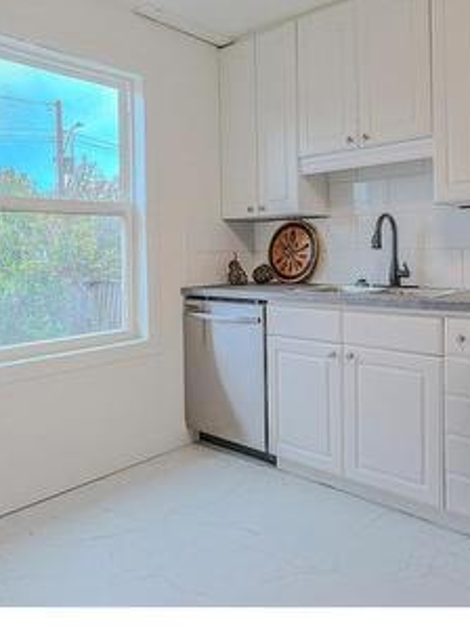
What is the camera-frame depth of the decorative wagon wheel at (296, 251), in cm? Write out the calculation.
Edges: (293, 220), (293, 283)
Actual span parallel to the image plane ≈ 36.7 cm
Span in pixels = 283 - 220 = 63 px
Focal length ≈ 540 px
Depth = focal length · actual span / span in pixels = 540 · 36.7 / 63 = 314.6 cm
